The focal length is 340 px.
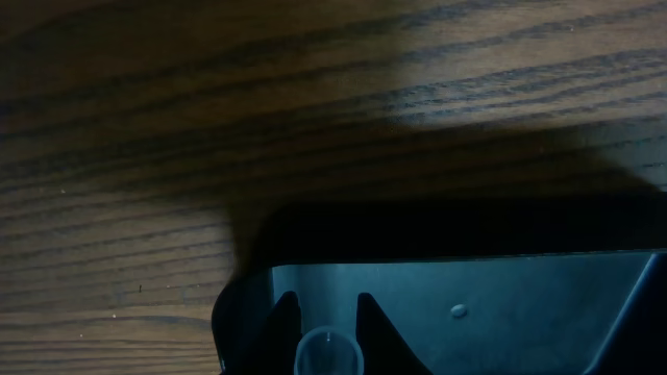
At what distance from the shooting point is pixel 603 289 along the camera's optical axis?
142 millimetres

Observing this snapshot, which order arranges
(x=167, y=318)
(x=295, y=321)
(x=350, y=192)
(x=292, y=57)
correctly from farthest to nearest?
(x=167, y=318) > (x=350, y=192) > (x=292, y=57) > (x=295, y=321)

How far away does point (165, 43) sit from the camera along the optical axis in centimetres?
9.7

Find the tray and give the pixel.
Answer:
(447,229)

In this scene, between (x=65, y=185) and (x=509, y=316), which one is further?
(x=509, y=316)

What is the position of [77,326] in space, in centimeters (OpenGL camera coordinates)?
(-10.7, -5.9, -14.3)

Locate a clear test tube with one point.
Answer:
(328, 352)

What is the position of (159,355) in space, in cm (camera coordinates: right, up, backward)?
(-7.6, -7.7, -15.4)

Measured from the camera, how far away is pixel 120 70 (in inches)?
3.92

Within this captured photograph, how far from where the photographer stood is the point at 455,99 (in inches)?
4.29

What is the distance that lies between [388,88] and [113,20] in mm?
82

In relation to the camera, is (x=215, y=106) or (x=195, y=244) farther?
(x=195, y=244)

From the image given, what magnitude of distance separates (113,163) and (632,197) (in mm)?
191

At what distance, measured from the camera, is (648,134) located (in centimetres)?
11.9

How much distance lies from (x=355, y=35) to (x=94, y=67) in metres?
0.08

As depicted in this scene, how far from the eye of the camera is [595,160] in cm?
12.2

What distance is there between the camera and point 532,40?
0.336 ft

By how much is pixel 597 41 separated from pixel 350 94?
79 mm

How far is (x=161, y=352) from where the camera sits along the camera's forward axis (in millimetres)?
153
